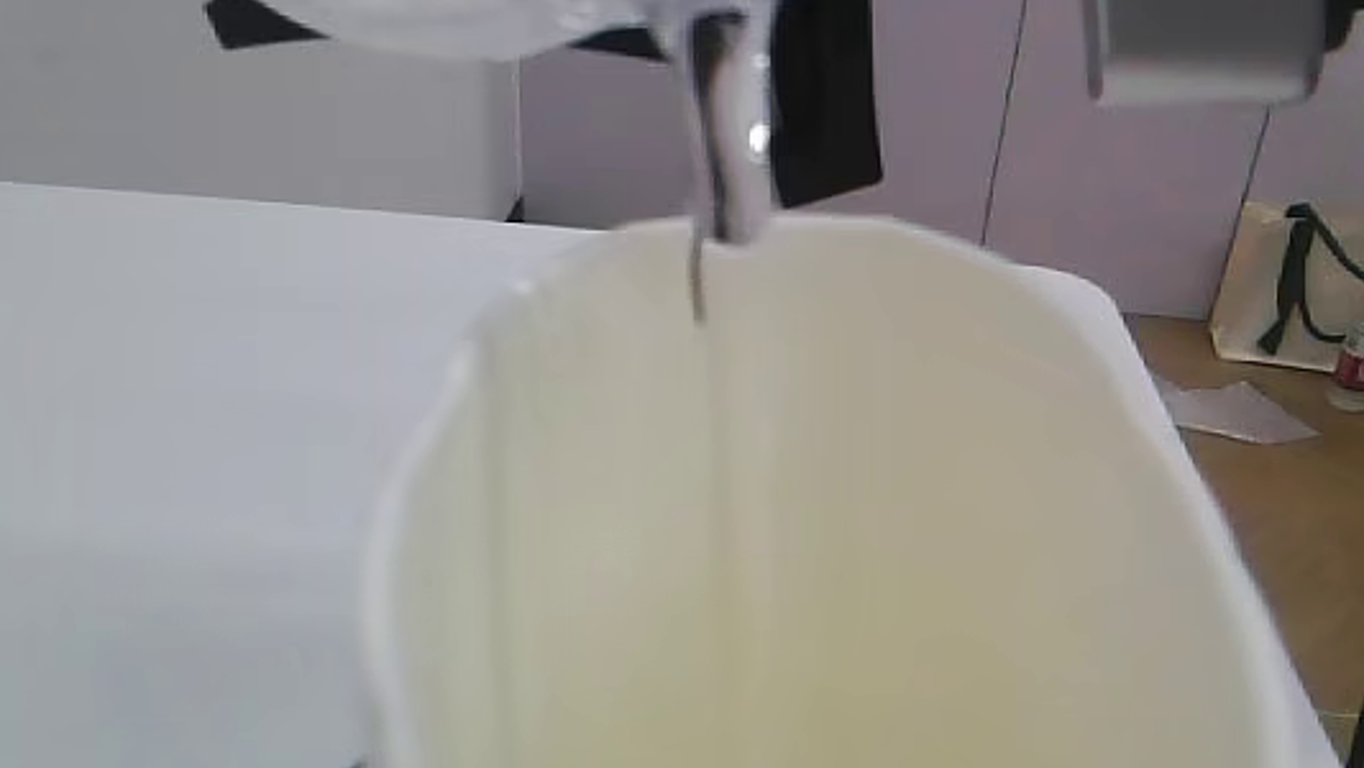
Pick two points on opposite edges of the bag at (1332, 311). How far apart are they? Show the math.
True size ≈ 24.0 cm
Opposite edges: (1324, 370), (1346, 220)
Size in the image = √((1346 - 1324)² + (370 - 220)²) = 152 px
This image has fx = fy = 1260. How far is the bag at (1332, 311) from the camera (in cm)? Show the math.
Distance = focal length · true size / size in the image = 1260 · 24.0 / 152 = 198.9 cm
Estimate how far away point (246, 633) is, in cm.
28.2
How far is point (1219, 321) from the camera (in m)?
2.07
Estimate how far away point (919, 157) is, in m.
1.93
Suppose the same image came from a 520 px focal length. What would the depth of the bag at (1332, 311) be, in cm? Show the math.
Distance = focal length · true size / size in the image = 520 · 24.0 / 152 = 82.1 cm
